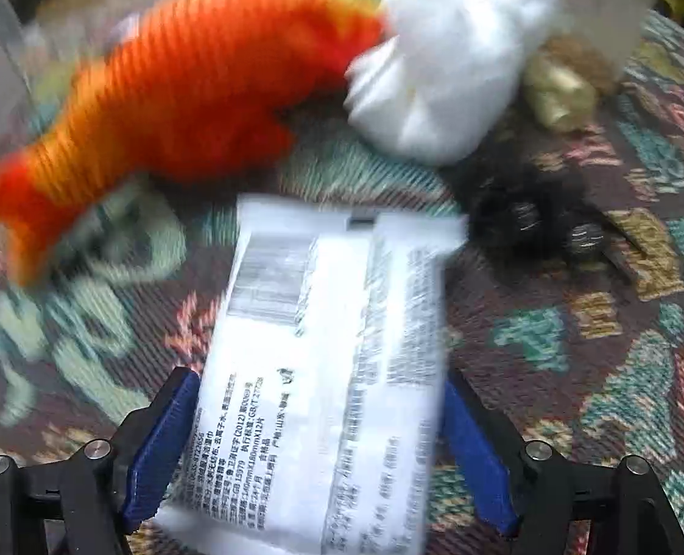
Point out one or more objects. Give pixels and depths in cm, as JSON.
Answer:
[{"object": "white fluffy plush", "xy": [453, 48], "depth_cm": 13.6}, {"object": "orange striped fish plush", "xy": [197, 103], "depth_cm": 13.9}, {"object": "white printed packet", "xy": [319, 358], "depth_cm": 12.0}]

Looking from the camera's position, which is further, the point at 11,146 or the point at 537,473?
the point at 11,146

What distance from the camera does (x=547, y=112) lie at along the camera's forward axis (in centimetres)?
18.0

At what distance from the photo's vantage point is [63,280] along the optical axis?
0.509ft

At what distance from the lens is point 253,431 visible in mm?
109

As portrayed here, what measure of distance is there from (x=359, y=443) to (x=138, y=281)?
0.119 m

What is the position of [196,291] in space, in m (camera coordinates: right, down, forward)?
(-0.061, 0.006, 0.151)

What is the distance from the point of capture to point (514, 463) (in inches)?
2.78

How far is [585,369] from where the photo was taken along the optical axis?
132 millimetres

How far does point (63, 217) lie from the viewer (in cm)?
13.9

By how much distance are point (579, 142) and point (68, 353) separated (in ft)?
0.980

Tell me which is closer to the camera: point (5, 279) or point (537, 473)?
point (537, 473)

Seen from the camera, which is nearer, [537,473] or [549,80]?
[537,473]

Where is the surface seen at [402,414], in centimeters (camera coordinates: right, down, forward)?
(1.9, 4.2, 11.0)

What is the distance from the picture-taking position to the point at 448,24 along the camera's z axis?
0.435 ft

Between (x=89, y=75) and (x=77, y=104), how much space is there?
0.051ft

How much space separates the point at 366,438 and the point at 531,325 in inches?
3.28

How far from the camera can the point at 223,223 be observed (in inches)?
6.47
